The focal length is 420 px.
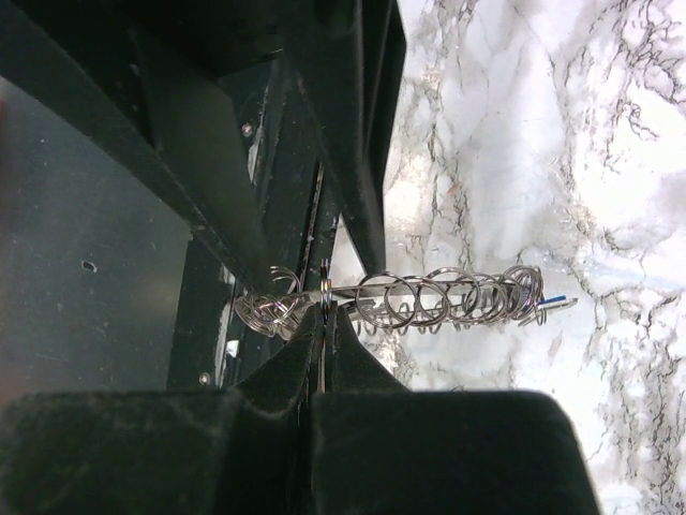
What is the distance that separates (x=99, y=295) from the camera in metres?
0.461

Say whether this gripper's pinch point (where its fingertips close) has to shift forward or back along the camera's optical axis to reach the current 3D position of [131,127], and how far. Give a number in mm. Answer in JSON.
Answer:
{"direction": "back", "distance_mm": 51}

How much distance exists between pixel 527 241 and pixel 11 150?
2.012 ft

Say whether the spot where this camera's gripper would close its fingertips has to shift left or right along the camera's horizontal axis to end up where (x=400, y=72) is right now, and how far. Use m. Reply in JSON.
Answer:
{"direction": "right", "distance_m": 0.024}

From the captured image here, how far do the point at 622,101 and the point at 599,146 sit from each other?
0.033 m

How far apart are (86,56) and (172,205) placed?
4.1 centimetres

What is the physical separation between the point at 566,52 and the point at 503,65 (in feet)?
0.142

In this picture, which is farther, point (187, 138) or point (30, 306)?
point (30, 306)

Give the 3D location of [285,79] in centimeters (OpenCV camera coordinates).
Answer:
(-5.5, -16.5, 38.6)

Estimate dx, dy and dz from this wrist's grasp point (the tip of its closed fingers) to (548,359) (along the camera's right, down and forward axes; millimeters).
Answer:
(150, 52, 148)

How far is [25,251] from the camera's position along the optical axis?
509 millimetres

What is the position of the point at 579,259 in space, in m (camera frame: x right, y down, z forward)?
(0.164, 0.000, 0.293)

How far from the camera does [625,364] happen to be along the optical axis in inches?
11.03

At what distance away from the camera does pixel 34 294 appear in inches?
19.65

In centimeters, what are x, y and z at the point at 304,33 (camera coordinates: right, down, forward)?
(-0.8, -4.5, 8.3)

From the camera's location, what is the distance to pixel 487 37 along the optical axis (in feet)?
1.059

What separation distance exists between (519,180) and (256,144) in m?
0.233

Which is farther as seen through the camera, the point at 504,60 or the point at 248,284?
the point at 504,60

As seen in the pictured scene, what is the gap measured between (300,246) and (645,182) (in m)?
0.264

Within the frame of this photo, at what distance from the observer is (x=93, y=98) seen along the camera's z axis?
0.301 ft

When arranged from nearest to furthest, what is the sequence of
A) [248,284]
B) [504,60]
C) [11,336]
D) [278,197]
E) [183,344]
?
[248,284], [504,60], [278,197], [183,344], [11,336]

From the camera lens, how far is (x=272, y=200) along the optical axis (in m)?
0.387

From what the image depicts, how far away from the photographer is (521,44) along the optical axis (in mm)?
313

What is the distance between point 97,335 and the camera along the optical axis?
1.506 ft

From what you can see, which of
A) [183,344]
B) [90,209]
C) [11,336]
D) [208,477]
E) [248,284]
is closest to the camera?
[208,477]

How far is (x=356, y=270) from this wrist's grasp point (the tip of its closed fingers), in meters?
0.207
